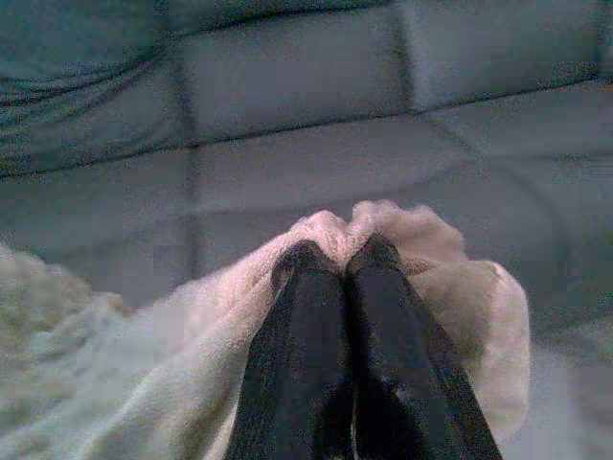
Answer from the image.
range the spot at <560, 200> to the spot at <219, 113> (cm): 71
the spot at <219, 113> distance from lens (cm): 90
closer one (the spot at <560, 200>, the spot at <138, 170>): spot at <560, 200>
